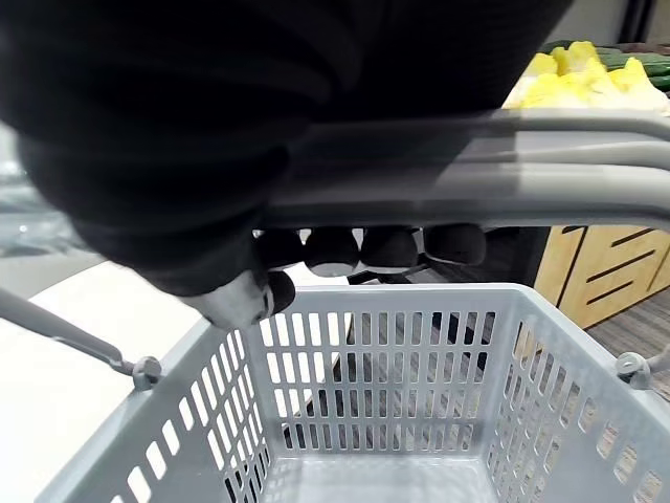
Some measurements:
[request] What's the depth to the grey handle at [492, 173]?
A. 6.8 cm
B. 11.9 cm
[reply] A.
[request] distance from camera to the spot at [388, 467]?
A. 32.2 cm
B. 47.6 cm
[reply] A.
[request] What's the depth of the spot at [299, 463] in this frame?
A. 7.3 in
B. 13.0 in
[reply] B.
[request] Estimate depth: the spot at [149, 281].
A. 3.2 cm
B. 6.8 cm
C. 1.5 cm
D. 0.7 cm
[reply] B.
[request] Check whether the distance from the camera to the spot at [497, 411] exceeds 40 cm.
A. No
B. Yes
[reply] A.
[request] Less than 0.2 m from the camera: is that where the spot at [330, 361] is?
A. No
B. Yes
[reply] A.
